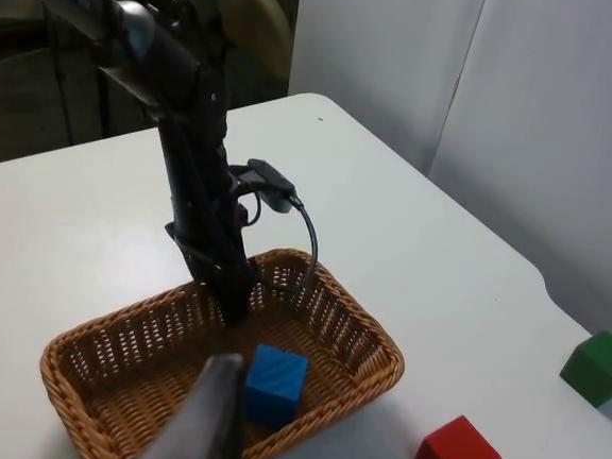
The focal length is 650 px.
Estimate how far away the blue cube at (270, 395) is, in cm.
58.9
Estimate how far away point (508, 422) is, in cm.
65.0
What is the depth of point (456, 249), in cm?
84.6
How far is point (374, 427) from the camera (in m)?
0.63
